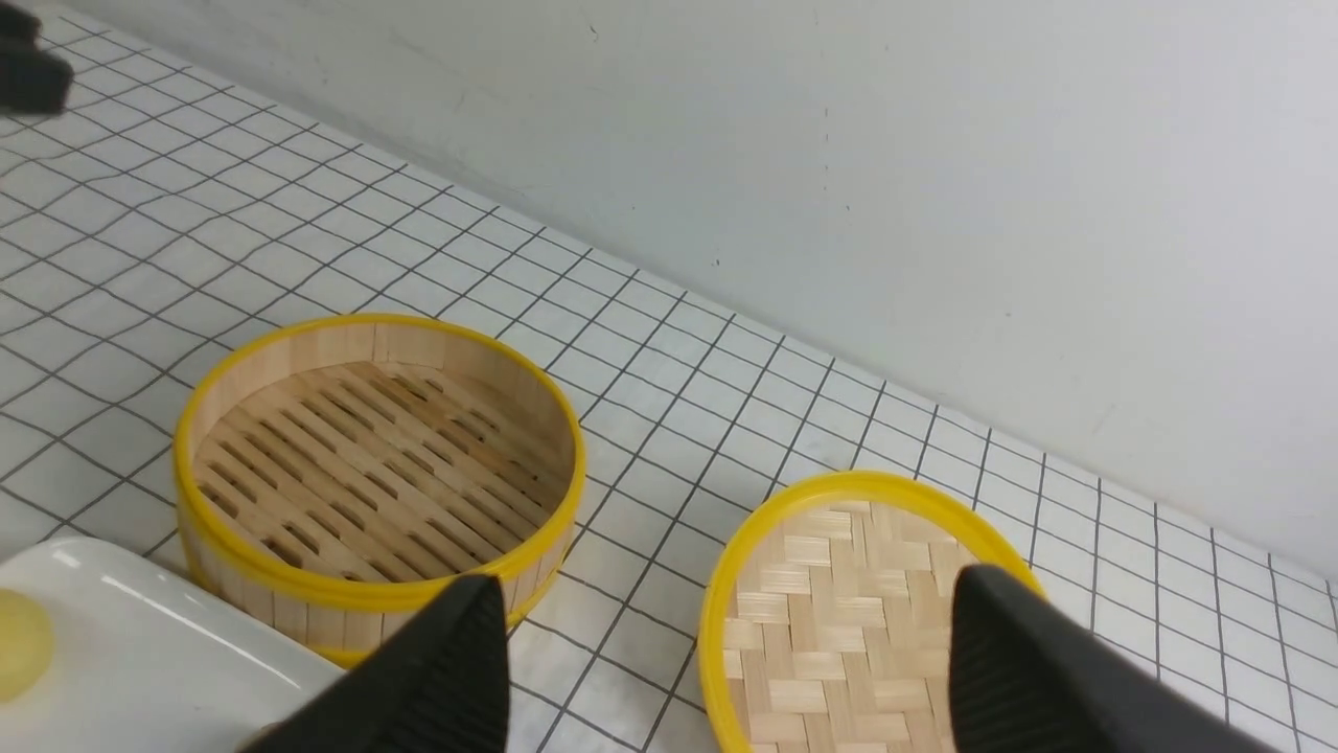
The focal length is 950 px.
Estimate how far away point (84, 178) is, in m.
0.769
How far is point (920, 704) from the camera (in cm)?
55.6
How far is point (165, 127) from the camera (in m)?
0.857
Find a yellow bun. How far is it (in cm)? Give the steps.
Pixel: (25, 623)
Edges: (27, 597), (27, 689)
Apparent size = 689 - 597 = 92 px
Actual size ≈ 4.2 cm
Depth = focal length × actual size / apparent size = 950 × 4.2 / 92 = 43.4 cm
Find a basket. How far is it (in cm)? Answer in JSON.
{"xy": [378, 451], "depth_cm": 58.8}
